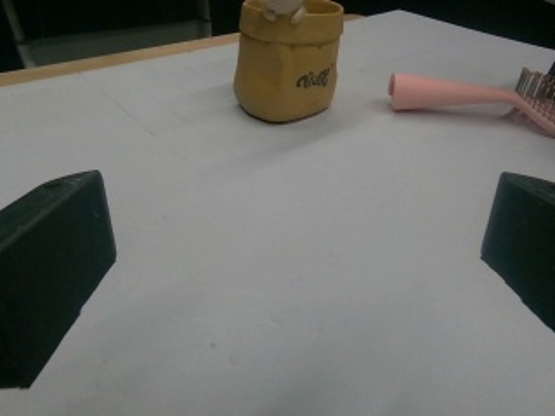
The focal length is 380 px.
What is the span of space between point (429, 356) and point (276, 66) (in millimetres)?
208

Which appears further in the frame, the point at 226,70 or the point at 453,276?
the point at 226,70

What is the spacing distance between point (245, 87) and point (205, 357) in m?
0.210

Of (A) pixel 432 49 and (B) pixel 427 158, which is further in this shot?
(A) pixel 432 49

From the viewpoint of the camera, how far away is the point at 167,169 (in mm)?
240

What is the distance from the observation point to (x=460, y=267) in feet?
0.604

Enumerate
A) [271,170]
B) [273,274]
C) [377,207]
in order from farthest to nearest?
[271,170], [377,207], [273,274]

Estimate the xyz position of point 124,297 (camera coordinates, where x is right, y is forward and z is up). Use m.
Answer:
(-0.066, 0.161, -0.038)

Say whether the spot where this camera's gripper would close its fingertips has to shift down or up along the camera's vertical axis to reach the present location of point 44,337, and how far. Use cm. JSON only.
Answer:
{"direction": "down", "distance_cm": 2.7}

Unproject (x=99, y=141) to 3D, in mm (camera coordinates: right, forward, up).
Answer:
(-124, 262, 47)

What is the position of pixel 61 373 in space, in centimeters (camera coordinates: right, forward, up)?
(-7.7, 13.4, -5.9)

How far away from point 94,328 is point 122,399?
0.109 ft

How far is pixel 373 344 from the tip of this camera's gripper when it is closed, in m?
0.079

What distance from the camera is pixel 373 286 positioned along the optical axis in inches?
6.77

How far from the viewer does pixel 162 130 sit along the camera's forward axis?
0.279m

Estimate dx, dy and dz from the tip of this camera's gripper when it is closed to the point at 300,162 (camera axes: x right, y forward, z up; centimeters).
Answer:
(1.0, 14.5, 2.6)

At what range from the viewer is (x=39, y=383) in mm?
131

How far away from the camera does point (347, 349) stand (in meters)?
0.147

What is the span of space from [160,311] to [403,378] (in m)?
0.099

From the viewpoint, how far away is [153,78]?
356 mm

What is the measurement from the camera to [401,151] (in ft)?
0.887

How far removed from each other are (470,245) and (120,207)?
0.190 m

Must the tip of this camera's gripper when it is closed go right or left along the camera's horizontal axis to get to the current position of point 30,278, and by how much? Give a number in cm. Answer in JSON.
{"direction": "left", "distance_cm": 4.7}

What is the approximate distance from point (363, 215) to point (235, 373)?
0.113 m

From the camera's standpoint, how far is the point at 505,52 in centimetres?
48.3

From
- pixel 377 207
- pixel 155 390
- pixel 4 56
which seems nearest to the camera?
pixel 155 390

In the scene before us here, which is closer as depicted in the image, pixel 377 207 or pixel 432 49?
pixel 377 207
